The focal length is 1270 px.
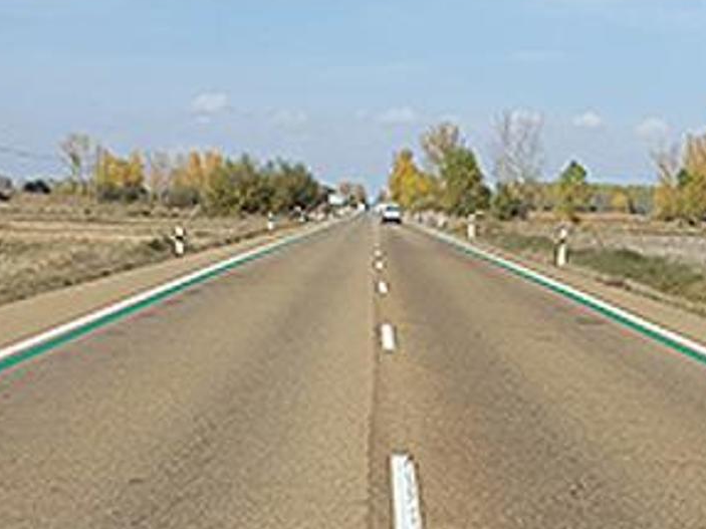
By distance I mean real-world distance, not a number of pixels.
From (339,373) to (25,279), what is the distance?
1626 cm

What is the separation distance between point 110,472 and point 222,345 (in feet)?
24.1

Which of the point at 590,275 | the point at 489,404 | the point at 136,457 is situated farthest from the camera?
the point at 590,275

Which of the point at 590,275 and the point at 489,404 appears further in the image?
the point at 590,275

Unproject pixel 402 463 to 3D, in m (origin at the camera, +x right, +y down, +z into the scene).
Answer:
(0.33, 1.32, 8.47)

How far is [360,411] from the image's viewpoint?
34.9 feet

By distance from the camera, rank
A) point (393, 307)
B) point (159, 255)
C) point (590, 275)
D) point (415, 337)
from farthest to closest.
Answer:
point (159, 255) → point (590, 275) → point (393, 307) → point (415, 337)

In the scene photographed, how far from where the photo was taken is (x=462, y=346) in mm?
15792

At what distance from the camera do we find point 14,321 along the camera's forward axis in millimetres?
18202

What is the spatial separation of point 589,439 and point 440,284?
19.0 meters

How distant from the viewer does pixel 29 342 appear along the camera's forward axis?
50.6ft

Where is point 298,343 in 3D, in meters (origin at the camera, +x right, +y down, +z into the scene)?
(-0.66, 0.98, 15.79)

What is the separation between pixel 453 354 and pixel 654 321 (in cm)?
609

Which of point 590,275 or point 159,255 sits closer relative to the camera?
point 590,275

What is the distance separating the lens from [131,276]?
29811 millimetres

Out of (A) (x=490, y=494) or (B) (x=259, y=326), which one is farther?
(B) (x=259, y=326)

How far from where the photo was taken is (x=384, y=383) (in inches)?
484

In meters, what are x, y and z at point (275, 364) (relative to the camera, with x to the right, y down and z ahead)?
(-0.82, 1.07, 13.62)

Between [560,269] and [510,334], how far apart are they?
63.5 ft

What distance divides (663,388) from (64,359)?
633 centimetres

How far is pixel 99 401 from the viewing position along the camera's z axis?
1097 cm

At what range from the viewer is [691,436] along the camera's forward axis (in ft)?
31.4

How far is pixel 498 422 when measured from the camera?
10149 millimetres
